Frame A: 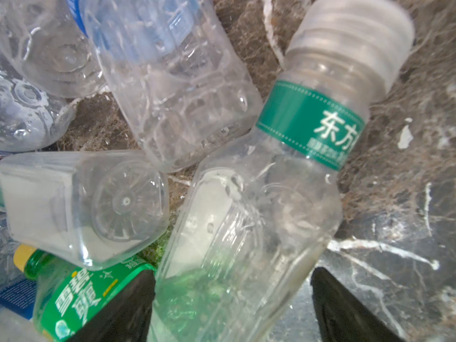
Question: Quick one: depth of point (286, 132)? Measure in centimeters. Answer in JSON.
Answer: {"value_cm": 6.8}

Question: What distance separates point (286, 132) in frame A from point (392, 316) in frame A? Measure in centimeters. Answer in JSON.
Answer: {"value_cm": 12.8}

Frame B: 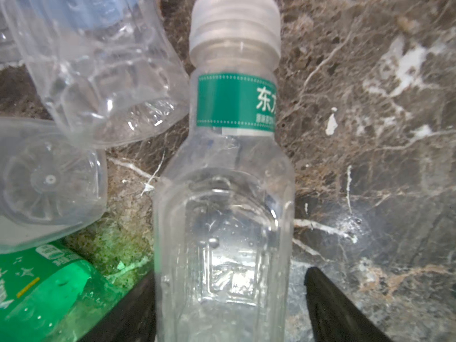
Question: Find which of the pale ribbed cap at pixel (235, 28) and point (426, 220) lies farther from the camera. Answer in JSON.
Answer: {"value": "point (426, 220)"}

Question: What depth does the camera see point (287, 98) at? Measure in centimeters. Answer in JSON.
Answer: {"value_cm": 11.3}

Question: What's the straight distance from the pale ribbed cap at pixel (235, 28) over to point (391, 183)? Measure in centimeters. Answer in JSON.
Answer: {"value_cm": 11.5}

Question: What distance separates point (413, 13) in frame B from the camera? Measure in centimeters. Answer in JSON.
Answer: {"value_cm": 9.7}

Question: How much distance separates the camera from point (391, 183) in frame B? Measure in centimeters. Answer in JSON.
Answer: {"value_cm": 10.9}

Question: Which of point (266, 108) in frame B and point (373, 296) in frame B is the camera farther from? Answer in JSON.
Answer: {"value": "point (373, 296) in frame B"}

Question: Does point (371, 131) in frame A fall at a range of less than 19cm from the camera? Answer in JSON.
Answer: {"value": true}

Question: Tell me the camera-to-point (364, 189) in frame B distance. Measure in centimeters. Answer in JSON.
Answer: {"value_cm": 11.2}

